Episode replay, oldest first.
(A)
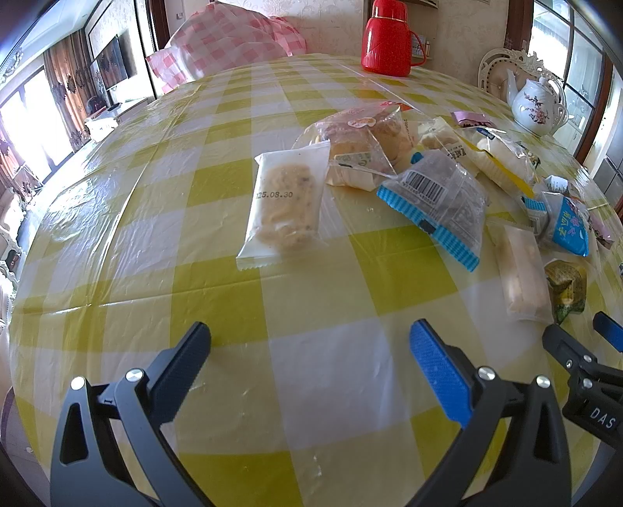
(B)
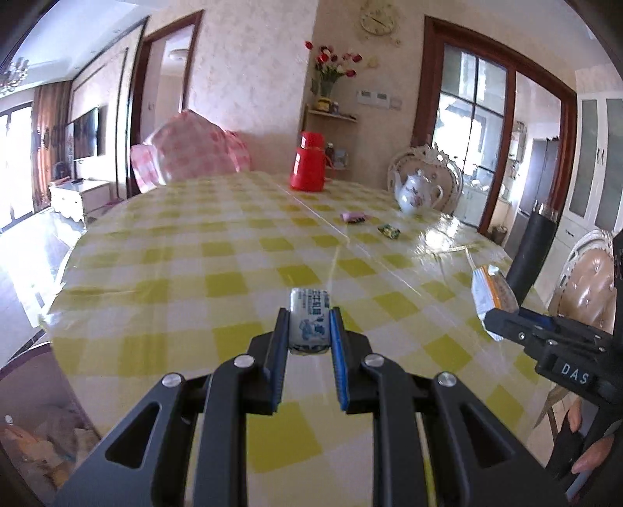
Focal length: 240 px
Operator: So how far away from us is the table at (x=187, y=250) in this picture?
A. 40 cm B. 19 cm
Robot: A.
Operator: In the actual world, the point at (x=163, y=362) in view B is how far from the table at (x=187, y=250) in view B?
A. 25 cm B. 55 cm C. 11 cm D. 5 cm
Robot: A.
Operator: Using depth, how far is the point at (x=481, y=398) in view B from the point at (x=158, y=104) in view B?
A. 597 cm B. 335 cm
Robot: B.
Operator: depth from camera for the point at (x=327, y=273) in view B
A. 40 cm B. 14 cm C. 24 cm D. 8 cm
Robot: A.
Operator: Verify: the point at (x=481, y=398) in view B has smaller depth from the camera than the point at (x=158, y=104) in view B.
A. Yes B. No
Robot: A.
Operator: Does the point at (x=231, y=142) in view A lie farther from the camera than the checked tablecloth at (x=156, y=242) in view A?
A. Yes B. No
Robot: A.
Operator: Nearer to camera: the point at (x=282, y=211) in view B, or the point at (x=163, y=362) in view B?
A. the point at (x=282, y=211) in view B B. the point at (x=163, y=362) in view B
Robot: B.
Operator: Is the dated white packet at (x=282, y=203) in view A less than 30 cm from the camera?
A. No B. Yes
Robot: B.
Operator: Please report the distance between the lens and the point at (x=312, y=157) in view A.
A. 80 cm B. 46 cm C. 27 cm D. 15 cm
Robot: D.
